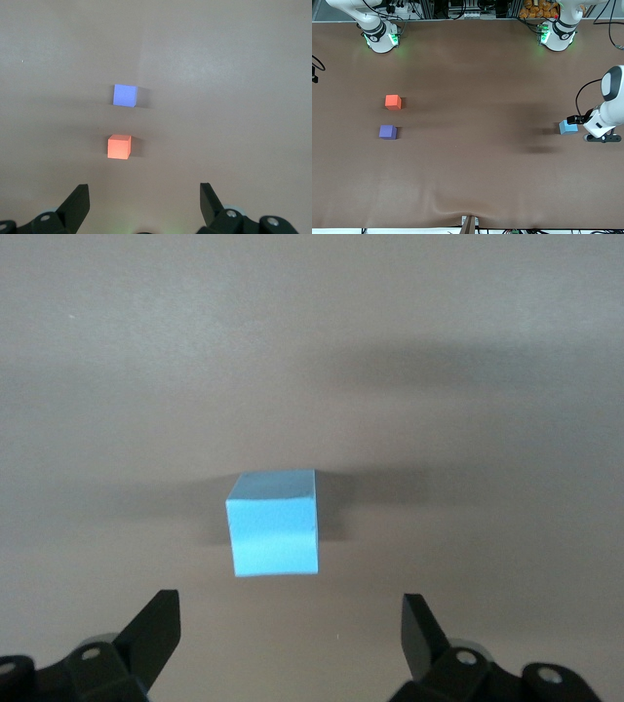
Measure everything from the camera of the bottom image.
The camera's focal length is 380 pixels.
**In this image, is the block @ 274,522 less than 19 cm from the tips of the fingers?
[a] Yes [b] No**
a

